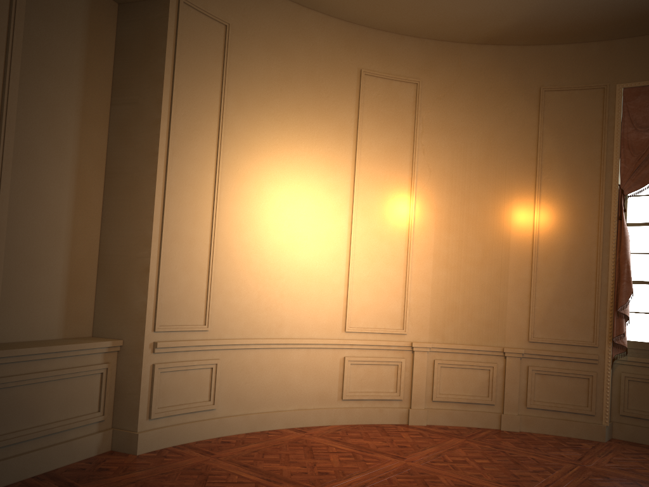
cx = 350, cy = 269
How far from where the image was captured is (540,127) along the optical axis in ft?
20.3

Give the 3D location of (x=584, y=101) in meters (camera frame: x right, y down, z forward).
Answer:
(2.54, -1.83, 6.11)

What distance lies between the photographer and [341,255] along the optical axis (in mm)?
5927

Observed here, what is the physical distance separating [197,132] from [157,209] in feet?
2.66

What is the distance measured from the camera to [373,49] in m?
6.11

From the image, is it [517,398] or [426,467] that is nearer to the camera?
[426,467]

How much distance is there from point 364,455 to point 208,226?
95.6 inches

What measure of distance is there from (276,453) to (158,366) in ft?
4.00

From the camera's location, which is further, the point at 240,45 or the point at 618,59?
the point at 618,59

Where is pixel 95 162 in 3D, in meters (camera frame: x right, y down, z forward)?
(-2.11, -0.88, 4.64)

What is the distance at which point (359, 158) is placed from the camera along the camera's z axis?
19.7 ft

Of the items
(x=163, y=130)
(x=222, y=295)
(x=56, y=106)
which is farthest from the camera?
(x=222, y=295)

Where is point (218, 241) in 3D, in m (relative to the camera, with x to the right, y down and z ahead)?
(-1.20, -0.25, 5.10)

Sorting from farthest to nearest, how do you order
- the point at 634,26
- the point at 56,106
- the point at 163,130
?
the point at 634,26, the point at 163,130, the point at 56,106

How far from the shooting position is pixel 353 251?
597 cm

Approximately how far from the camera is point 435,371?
20.1ft

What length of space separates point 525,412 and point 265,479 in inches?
127

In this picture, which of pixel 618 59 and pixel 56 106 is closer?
pixel 56 106

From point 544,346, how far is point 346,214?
2562 millimetres

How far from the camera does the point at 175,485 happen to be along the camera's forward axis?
3834 mm

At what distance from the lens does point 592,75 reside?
6091 mm

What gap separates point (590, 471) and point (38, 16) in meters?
5.60

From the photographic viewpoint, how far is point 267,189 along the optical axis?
5.48m
